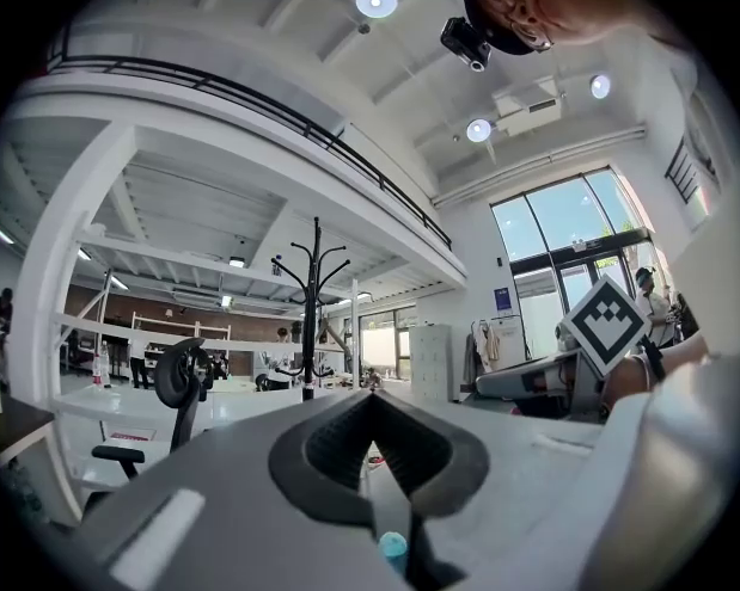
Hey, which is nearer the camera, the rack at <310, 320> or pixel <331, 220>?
The rack at <310, 320> is nearer the lens.

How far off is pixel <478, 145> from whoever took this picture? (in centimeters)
I'd estimate 306.8cm.

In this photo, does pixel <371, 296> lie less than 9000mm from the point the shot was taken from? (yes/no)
yes

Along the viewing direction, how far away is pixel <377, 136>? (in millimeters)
2734mm or so.

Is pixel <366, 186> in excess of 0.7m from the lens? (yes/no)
yes

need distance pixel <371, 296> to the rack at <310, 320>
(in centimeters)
Straight line: 303.3cm.

